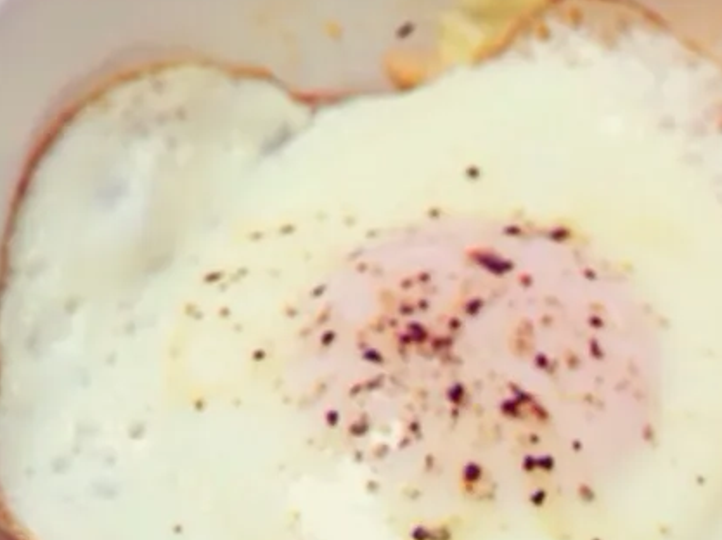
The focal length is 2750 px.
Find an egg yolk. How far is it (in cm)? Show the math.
Position in the image: (480, 359)
Opposite edges: (303, 338), (657, 383)
Size in pixels = sqrt((657 - 303)^2 + (383 - 338)^2) = 357 px
Real size: about 4.3 cm
Distance from the camera = focal length * real size / size in pixels = 2750 * 4.3 / 357 = 33.1 cm
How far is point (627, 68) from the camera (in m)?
0.360
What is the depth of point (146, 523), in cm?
32.3
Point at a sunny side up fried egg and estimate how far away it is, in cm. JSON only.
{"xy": [407, 352], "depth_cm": 33.2}
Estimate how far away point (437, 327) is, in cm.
33.4
